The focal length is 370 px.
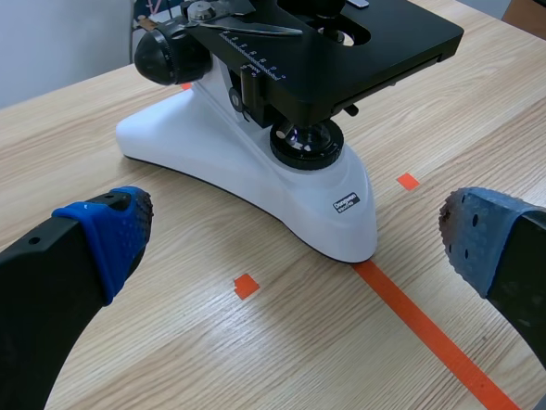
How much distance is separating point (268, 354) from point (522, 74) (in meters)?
0.55

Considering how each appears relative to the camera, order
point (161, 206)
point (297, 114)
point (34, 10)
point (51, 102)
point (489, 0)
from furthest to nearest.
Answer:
point (489, 0)
point (34, 10)
point (51, 102)
point (161, 206)
point (297, 114)

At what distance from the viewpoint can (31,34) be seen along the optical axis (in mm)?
1162

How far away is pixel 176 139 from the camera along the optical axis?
36.5 centimetres

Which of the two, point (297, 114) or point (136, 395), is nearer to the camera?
point (297, 114)

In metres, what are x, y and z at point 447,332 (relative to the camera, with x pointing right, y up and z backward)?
(0.146, -0.107, -0.305)

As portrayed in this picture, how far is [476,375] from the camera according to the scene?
0.937 feet

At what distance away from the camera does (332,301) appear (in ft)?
1.05

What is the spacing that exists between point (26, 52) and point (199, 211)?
1.19 m

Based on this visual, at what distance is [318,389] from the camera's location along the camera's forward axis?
0.28 meters

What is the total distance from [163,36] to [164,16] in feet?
3.44

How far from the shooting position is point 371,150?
1.434 ft

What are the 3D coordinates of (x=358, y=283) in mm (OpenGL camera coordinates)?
(77, -71, -331)

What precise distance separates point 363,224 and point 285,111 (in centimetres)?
14.9

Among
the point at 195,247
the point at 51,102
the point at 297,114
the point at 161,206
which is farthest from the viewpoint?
the point at 51,102

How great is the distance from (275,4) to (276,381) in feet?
0.91

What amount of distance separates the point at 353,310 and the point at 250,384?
10.6cm

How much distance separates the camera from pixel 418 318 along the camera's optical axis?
313 mm

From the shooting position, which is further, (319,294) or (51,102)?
(51,102)

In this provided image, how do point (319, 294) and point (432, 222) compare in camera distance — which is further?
point (432, 222)

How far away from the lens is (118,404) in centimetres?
26.6

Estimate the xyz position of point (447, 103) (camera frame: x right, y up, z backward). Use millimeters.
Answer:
(237, 138, -497)

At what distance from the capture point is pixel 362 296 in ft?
1.06
